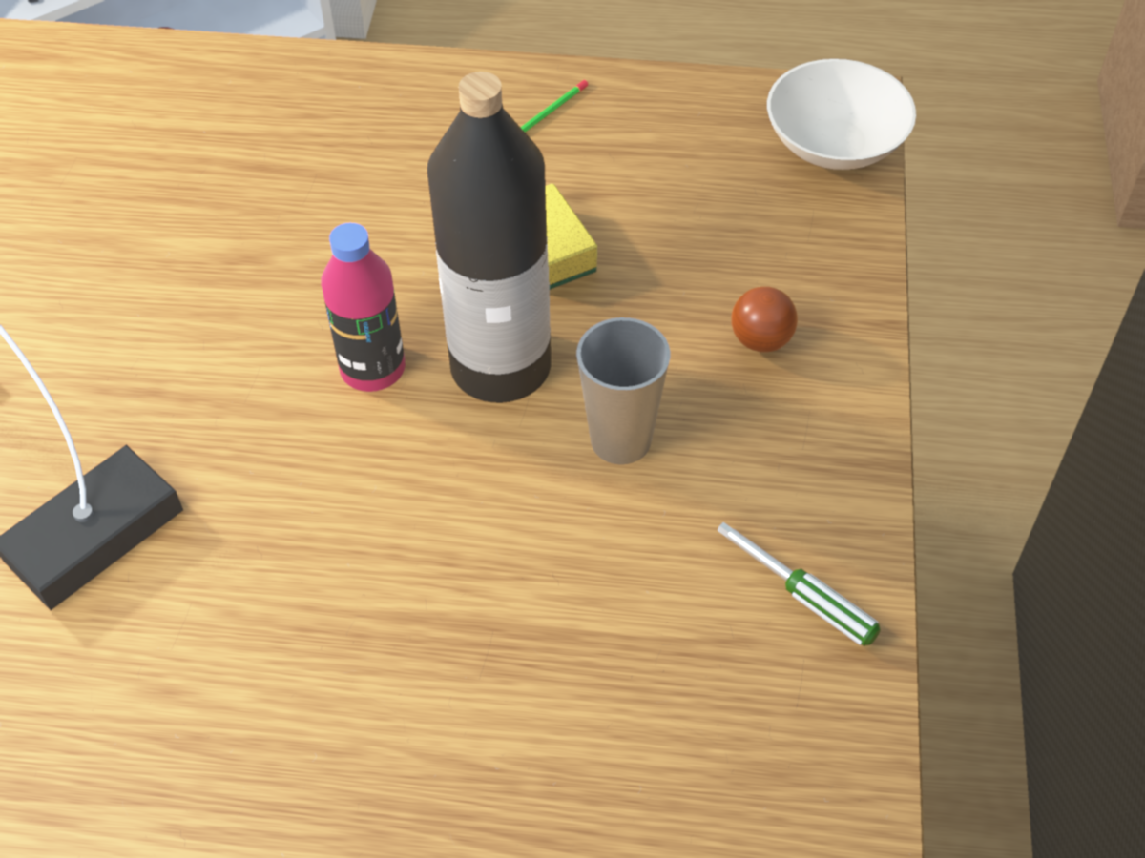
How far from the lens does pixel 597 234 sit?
141.7cm

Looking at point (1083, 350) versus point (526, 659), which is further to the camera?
point (1083, 350)

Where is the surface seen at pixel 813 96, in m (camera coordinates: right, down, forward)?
(0.236, -0.326, 1.501)

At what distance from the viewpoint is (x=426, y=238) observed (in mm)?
1415

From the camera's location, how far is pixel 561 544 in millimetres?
1217

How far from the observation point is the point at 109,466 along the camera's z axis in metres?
1.23

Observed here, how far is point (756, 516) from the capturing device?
123.1 cm

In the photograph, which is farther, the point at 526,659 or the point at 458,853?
the point at 526,659

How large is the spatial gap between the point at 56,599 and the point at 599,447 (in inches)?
17.37

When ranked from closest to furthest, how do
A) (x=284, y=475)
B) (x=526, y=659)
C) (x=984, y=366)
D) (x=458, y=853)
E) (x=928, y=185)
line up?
(x=458, y=853), (x=526, y=659), (x=284, y=475), (x=984, y=366), (x=928, y=185)

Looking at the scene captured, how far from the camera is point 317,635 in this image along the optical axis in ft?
3.84

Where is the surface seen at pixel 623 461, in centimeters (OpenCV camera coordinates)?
(4.2, 2.7, 125.8)

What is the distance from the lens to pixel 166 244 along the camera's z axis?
4.637 feet

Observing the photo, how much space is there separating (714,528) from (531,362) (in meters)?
0.21

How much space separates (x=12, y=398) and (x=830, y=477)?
0.69 metres

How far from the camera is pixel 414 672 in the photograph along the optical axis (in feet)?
3.78

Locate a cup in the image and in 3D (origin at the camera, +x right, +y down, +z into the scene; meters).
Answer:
(622,365), at (0.041, -0.051, 1.242)

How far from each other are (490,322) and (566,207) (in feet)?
0.71

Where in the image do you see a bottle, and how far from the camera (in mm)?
(362, 312), 1227 mm
